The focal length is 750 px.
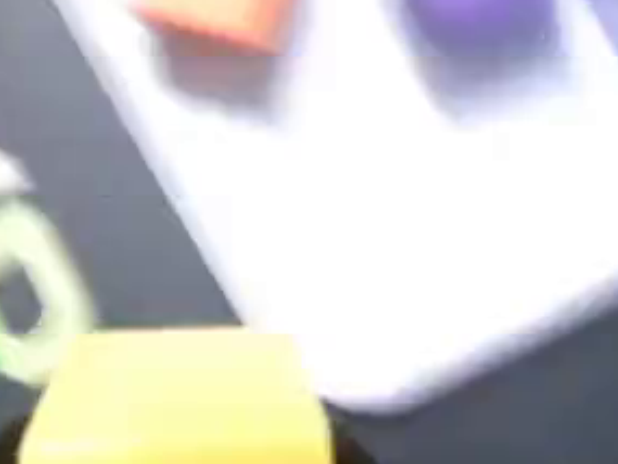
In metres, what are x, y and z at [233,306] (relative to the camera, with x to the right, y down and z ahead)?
(-0.014, 0.014, 0.139)

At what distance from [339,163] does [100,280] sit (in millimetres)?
49

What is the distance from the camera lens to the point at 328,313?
140 mm

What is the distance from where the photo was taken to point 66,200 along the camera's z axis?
13.5cm

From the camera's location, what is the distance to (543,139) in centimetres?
13.7

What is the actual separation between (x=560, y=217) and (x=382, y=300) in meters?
0.033

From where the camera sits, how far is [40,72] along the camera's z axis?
0.131m

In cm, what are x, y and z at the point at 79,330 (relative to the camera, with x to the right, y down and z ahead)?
(-4.3, 1.9, 13.9)

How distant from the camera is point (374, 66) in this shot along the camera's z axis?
0.134 meters

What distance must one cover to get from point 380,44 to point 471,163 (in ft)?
0.086

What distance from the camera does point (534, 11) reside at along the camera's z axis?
134 millimetres

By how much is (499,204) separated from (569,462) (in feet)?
0.158

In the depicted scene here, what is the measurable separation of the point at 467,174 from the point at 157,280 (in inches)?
2.30

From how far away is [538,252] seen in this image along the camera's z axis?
140 millimetres

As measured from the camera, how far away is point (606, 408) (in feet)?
0.483

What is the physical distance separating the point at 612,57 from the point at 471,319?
5.1 cm

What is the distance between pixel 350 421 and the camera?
5.69 inches

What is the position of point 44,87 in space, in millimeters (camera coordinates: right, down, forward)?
(-48, -26, 131)
